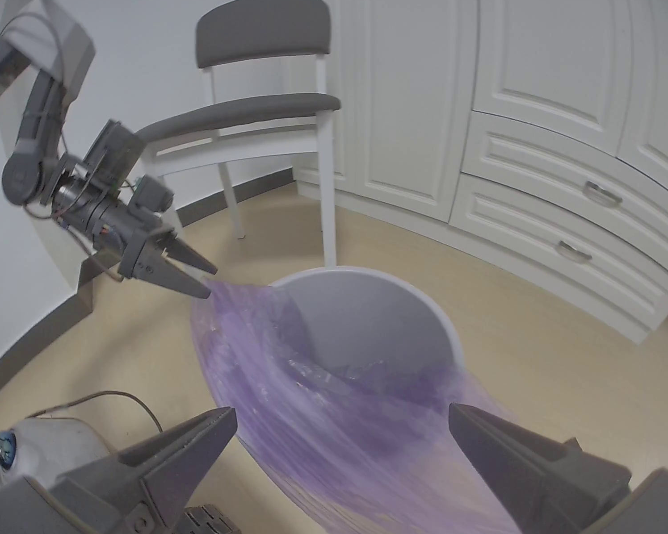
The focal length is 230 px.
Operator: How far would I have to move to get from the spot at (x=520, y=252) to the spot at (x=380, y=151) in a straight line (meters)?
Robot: Roughly 0.58m
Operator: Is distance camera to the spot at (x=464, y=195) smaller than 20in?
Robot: No
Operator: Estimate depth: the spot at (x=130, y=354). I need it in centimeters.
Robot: Roughly 44cm
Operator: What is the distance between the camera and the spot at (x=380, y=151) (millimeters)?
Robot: Roughly 784mm
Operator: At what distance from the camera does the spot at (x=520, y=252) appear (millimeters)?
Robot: Roughly 595mm
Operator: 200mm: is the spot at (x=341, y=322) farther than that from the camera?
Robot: Yes
